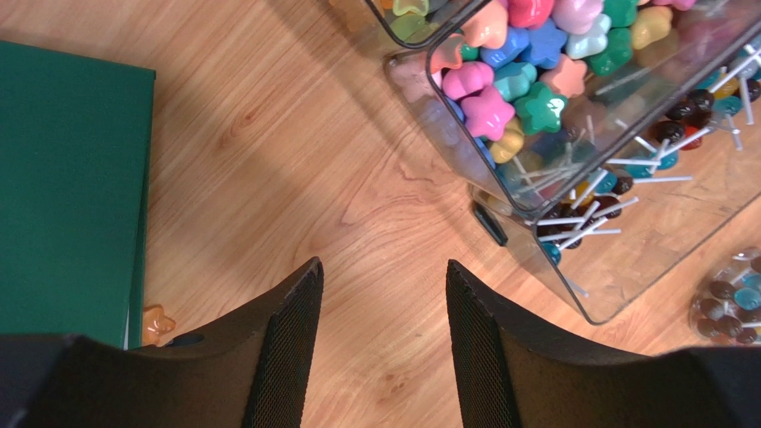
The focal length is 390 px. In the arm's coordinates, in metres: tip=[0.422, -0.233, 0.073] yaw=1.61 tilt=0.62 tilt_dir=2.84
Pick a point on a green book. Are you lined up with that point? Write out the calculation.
Green book: at (63, 196)
Going straight down, the gripper lands at: (359, 221)
Error right in the picture ≈ -0.117 m
Error up in the picture ≈ 0.027 m
Picture right, in the arm's axes = (cos(yaw), sin(yaw)) = (cos(1.61), sin(1.61)) = (-0.039, 0.999)
Picture up, in the arm's axes = (-sin(yaw), cos(yaw)) = (-0.999, -0.039)
Move = error right × picture right + error up × picture up = -0.117 × (-0.039, 0.999) + 0.027 × (-0.999, -0.039) = (-0.022, -0.118) m
New position = tip + move = (0.422, -0.233) + (-0.022, -0.118) = (0.400, -0.351) m
Distance to move = √((-0.022)² + (-0.118)²) = 0.120 m
Lined up (within 0.02 m)? 0.120 ≥ 0.02, so no
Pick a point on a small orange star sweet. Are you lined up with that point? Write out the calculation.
Small orange star sweet: at (156, 323)
Going straight down, the gripper lands at: (359, 221)
Error right in the picture ≈ -0.105 m
Error up in the picture ≈ -0.046 m
Picture right, in the arm's axes = (cos(yaw), sin(yaw)) = (cos(1.61), sin(1.61)) = (-0.039, 0.999)
Picture up, in the arm's axes = (-sin(yaw), cos(yaw)) = (-0.999, -0.039)
Move = error right × picture right + error up × picture up = -0.105 × (-0.039, 0.999) + (-0.046) × (-0.999, -0.039) = (0.050, -0.103) m
New position = tip + move = (0.422, -0.233) + (0.050, -0.103) = (0.472, -0.336) m
Distance to move = √(0.050² + (-0.103)²) = 0.114 m
Lined up (within 0.02 m)? 0.114 ≥ 0.02, so no
